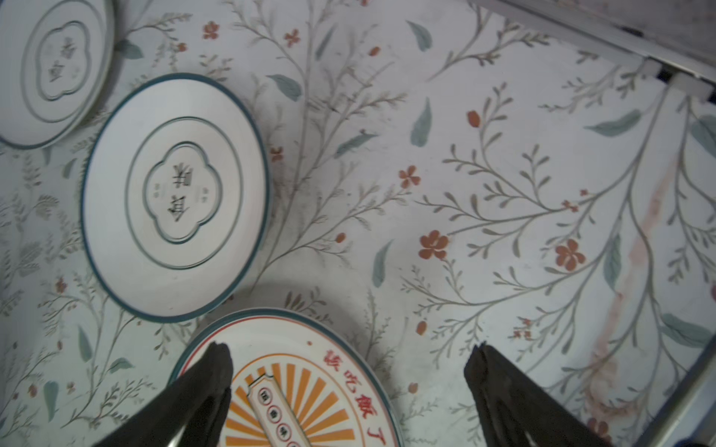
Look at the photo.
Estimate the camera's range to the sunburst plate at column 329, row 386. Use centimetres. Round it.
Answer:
Roughly 17cm from the viewpoint.
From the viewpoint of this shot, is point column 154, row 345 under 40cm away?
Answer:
yes
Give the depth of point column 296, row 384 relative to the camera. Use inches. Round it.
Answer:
Around 7in.
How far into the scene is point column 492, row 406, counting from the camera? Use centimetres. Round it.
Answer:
Around 8cm.
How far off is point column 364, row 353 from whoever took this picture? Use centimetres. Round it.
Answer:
Point column 364, row 353 sits about 17cm away.
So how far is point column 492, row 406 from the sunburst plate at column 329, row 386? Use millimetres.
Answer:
roughly 119mm
